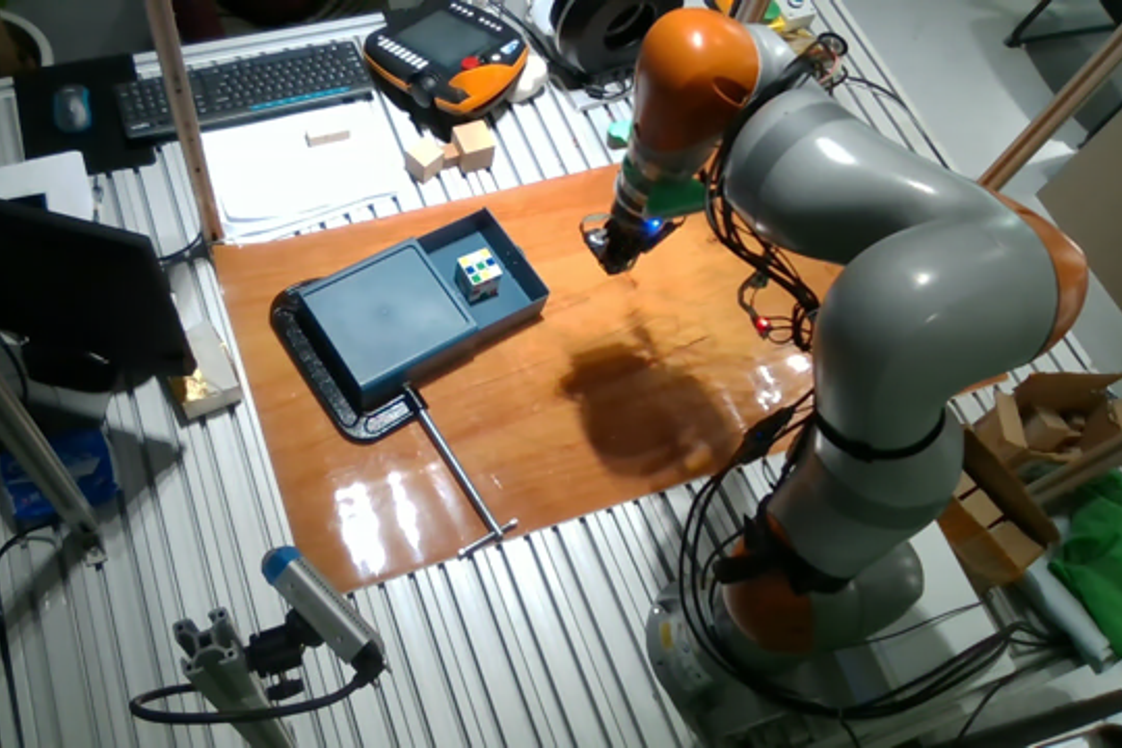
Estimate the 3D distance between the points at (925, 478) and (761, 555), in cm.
19.2
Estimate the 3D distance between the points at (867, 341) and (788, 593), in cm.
32.2
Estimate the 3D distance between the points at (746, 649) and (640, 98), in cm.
59.9
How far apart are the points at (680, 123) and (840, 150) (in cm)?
21.5
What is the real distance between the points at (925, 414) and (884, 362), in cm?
7.5
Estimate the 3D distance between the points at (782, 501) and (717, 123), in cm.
39.9
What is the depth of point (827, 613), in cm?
93.1
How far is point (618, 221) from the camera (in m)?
1.223
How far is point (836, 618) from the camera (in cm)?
93.6
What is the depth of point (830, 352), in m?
0.751
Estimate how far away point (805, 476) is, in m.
0.908
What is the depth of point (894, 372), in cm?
71.5
